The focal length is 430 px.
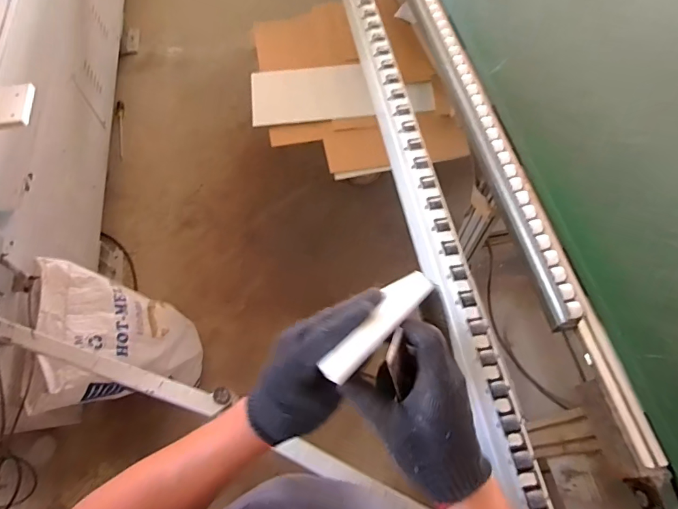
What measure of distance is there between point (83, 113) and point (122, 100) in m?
0.56

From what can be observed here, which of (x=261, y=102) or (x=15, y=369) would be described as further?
(x=261, y=102)

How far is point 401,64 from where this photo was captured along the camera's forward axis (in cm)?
202.6

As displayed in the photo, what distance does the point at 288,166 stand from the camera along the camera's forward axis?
1912mm

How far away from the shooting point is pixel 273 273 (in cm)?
186.1

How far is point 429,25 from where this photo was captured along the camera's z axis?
126.2cm

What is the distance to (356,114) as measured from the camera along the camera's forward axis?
1.74 metres

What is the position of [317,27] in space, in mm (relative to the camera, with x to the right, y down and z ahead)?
(-105, -1051, 1979)

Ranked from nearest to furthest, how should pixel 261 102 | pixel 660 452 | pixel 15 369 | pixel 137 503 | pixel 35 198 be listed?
pixel 137 503 < pixel 660 452 < pixel 15 369 < pixel 35 198 < pixel 261 102

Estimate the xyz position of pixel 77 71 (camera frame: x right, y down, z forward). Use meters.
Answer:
(-1.076, -0.751, 1.711)

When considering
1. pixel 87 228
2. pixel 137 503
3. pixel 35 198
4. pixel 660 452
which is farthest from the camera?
pixel 87 228

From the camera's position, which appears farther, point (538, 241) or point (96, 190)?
point (96, 190)

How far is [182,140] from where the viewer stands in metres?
2.07

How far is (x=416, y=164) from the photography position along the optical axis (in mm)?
889

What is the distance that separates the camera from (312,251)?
187.3 centimetres

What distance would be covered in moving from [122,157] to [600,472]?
2.20 metres

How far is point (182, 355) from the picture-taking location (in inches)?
59.13

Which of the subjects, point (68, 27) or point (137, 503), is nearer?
point (137, 503)

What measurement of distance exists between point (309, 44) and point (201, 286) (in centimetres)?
122.5

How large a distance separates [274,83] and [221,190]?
53.7cm

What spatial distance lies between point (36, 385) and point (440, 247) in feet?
3.58

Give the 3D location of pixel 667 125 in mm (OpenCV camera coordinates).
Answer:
(821, -323, 1113)

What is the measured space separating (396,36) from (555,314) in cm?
164.6
